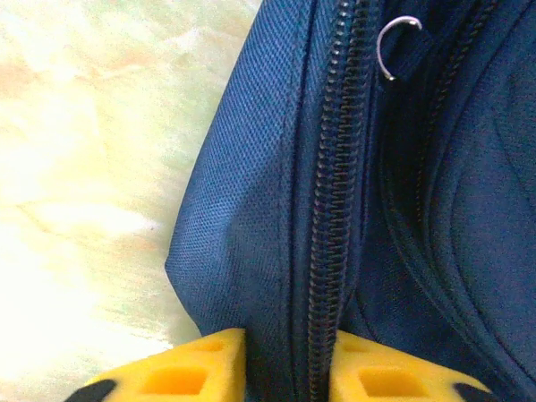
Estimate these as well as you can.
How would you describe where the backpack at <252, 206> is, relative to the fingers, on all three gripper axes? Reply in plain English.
The hand-frame displacement from the fingertips to the backpack at <252, 206> is 0.6 cm left, 3.8 cm up and 0.3 cm back.
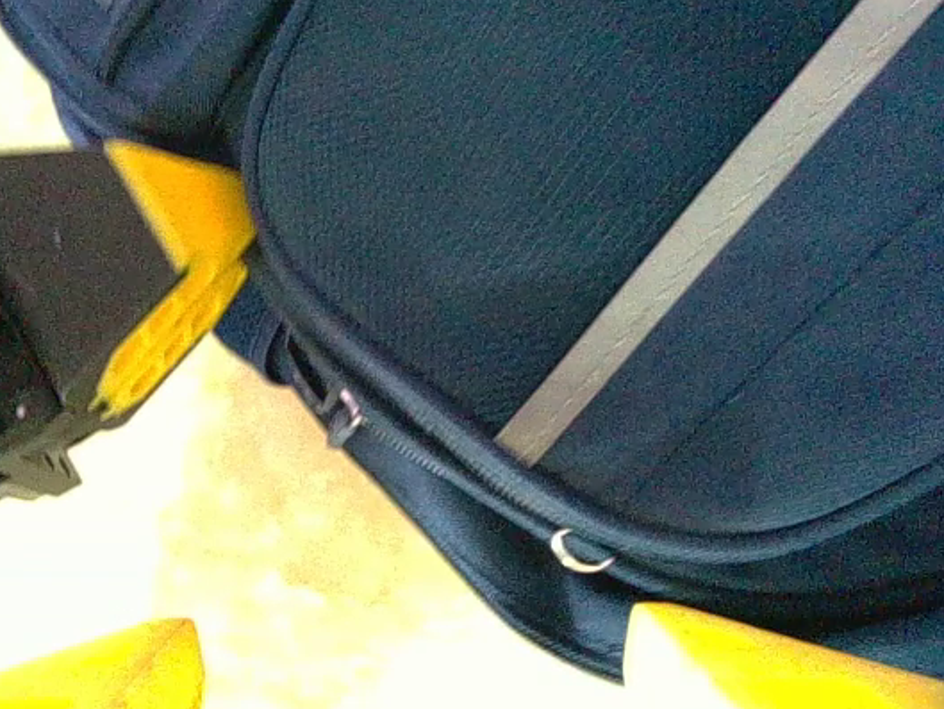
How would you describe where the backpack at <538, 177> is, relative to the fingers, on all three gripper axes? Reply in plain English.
The hand-frame displacement from the fingertips to the backpack at <538, 177> is 2.8 cm right, 4.7 cm up and 8.6 cm forward.
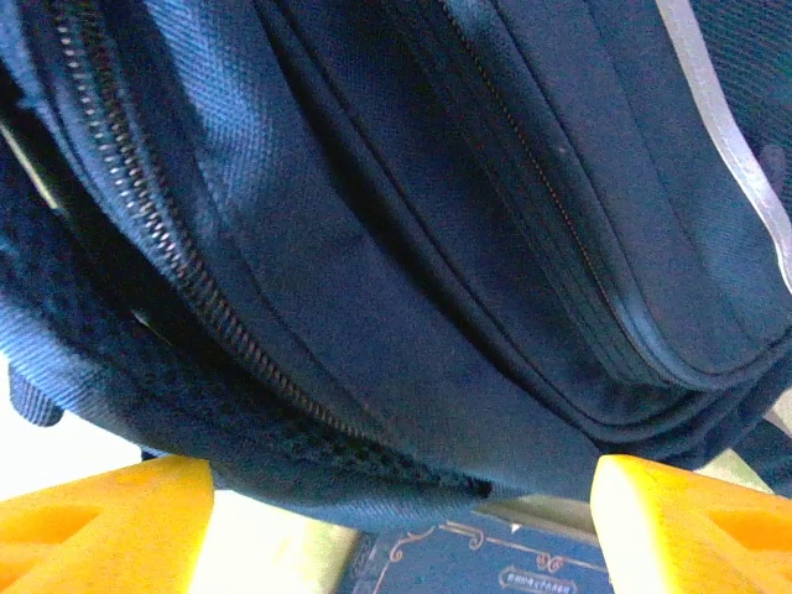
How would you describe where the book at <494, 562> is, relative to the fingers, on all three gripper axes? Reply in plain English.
The hand-frame displacement from the fingertips to the book at <494, 562> is 3.2 cm right, 8.9 cm down and 3.3 cm forward.
